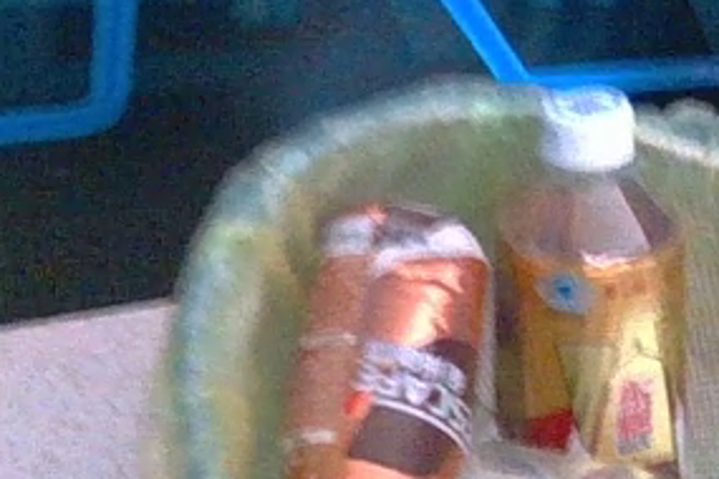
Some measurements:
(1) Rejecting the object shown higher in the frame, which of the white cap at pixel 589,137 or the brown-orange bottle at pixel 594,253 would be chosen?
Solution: the brown-orange bottle
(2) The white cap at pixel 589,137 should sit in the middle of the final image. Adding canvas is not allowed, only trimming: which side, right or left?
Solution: left
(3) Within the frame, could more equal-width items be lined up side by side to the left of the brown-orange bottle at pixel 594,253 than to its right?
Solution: yes
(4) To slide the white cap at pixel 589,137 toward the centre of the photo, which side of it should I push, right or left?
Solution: right
